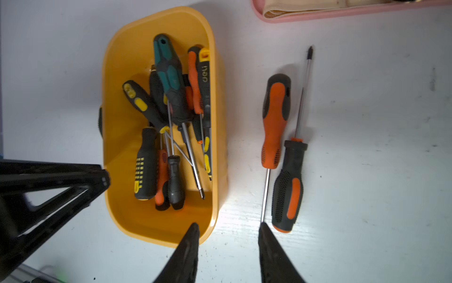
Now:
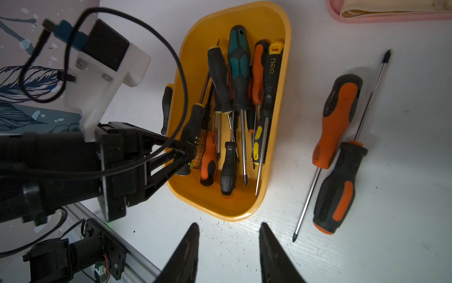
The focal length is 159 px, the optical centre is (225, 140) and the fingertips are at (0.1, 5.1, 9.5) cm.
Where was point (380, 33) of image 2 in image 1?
[301, 31]
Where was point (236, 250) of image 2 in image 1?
[208, 268]
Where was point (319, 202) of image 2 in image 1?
[273, 203]
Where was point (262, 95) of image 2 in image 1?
[202, 104]
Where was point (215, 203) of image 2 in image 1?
[174, 229]
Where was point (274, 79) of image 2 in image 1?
[208, 87]
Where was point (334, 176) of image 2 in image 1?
[283, 175]
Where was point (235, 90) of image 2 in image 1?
[171, 103]
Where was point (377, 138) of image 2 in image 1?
[314, 130]
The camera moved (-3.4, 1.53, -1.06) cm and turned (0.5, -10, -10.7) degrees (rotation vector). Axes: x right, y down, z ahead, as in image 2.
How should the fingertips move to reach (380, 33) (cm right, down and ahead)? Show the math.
In image 1: (301, 31)
Lens distortion: small, but non-square pixels can throw off triangulation
Depth by eye ~ 18.0 cm
Right of the camera ~ 17.7 cm
Down from the camera ~ -11.3 cm
Offset = (right, down, depth) - fingertips = (17.7, -11.3, 18.0) - (0.1, 5.1, 9.5) = (17.6, -16.4, 8.5) cm
Would closing now pinch that exact spot? no
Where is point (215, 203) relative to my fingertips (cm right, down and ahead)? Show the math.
In image 1: (174, 229)
Lens distortion: small
With the camera's turn undone = (174, 229) rotated by (-0.5, 10, 10.7) degrees = (188, 219)
Shift in x = 188 - 215 = -27 px
Pixels from centre = 188 - 225 = -37 px
Depth = (focal length * move right - pixels from centre * move ahead) / shift = (159 * (-3.4) - (-37) * (-1.06)) / (-27) = (-540.6 - 39.22) / (-27) = -579.82 / (-27) = 21.5 cm
Right of the camera ~ -1.3 cm
Down from the camera ~ 7.9 cm
Offset = (right, down, depth) - fingertips = (-1.3, 7.9, 21.5) - (0.1, 5.1, 9.5) = (-1.4, 2.8, 12.0) cm
Would closing now pinch that exact spot? no
